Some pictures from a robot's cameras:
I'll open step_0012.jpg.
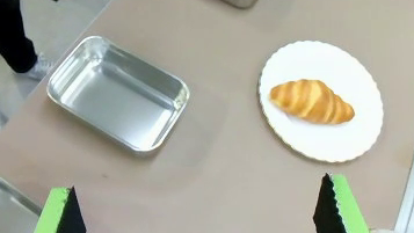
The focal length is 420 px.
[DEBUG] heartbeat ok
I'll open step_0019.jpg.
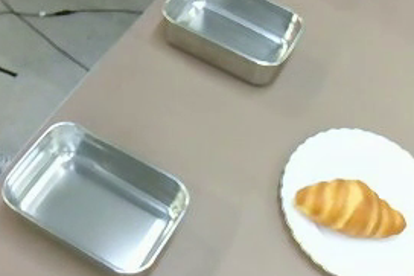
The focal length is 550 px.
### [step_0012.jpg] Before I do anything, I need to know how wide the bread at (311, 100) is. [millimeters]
Approx. 66 millimeters.

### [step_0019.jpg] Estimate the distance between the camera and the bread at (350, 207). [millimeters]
Approx. 622 millimeters.

